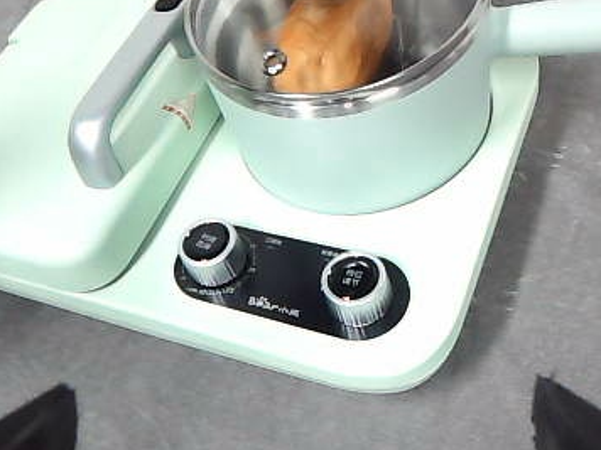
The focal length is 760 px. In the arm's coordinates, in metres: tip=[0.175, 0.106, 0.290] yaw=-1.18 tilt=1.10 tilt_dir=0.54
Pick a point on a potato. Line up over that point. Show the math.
Potato: at (333, 41)
Spot straight below the gripper: below the image
Error right in the image ≈ -0.020 m
Error up in the image ≈ 0.268 m
Image right, in the arm's axes = (cos(yaw), sin(yaw)) = (cos(-1.18), sin(-1.18)) = (0.381, -0.925)
Image up, in the arm's axes = (-sin(yaw), cos(yaw)) = (0.925, 0.381)
Move = error right · image right + error up · image up = -0.020 · (0.381, -0.925) + 0.268 · (0.925, 0.381) = (0.240, 0.121) m
Goal = tip + move = (0.175, 0.106) + (0.240, 0.121) = (0.415, 0.227) m
Length of the move = √(0.240² + 0.121²) = 0.269 m
Already lined up (within 0.02 m)? 0.269 ≥ 0.02, so no
